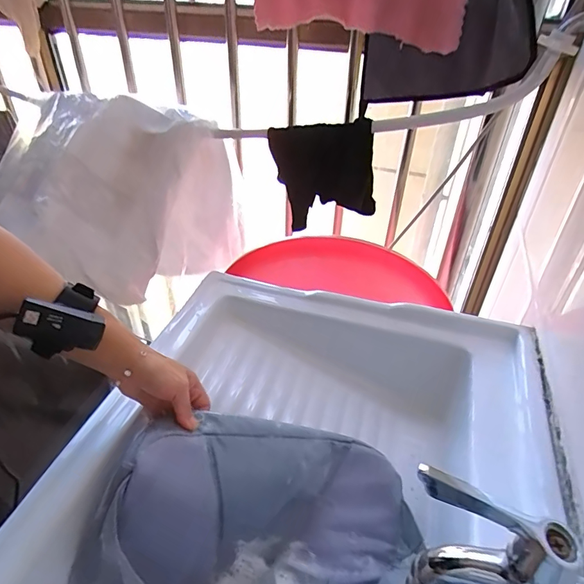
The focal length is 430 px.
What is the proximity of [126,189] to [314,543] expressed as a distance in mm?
620

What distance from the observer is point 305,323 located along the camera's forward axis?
67.7 cm

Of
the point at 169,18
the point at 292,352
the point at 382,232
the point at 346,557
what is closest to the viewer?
the point at 346,557

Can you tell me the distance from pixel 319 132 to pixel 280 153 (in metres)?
0.072

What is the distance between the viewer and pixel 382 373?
659mm

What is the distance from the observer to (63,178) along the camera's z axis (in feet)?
2.286

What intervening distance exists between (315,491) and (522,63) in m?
0.723

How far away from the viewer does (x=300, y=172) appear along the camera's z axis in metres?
0.708

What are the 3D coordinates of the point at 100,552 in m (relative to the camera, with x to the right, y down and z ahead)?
(-0.179, 0.243, 0.399)

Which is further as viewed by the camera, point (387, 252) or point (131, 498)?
point (387, 252)

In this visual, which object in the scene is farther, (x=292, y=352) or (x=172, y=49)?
(x=172, y=49)

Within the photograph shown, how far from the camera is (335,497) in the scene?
0.513 metres

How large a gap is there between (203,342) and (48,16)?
0.741 meters

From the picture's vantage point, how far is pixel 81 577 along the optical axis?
1.364 feet

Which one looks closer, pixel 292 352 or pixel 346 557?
pixel 346 557

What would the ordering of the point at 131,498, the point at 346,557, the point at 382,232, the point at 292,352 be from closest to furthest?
the point at 131,498 → the point at 346,557 → the point at 292,352 → the point at 382,232

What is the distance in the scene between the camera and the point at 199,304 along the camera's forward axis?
0.713m

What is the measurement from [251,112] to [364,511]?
74.2 cm

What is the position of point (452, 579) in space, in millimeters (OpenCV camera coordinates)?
(83, 149, 222)

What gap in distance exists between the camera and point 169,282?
3.785 ft

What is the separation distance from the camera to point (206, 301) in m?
0.713

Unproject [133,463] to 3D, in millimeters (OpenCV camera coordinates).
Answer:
(-152, 165, 412)

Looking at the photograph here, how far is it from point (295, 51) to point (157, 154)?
307 mm
